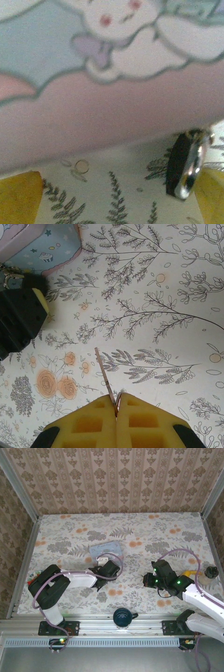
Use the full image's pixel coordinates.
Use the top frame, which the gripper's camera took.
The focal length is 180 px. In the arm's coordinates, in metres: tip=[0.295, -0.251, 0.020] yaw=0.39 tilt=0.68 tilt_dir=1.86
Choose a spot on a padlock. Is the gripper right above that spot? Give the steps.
Padlock: pixel (183, 163)
Where the gripper would land: (116, 177)
Offset right in the picture ≈ 0.029 m
Offset up in the picture ≈ 0.008 m
Picture right, in the arm's axes = (cos(yaw), sin(yaw)) = (cos(0.39), sin(0.39)) = (0.925, 0.380)
Picture up, in the arm's axes = (-sin(yaw), cos(yaw)) = (-0.380, 0.925)
Move = offset right · picture right + offset up · picture up = 0.029 · (0.925, 0.380) + 0.008 · (-0.380, 0.925) = (0.024, 0.018) m
Goal = tip + move = (0.295, -0.251) + (0.024, 0.018) = (0.319, -0.233) m
Length of the move = √(0.024² + 0.018²) = 0.030 m
Lined up (within 0.02 m)? 0.030 ≥ 0.02, so no
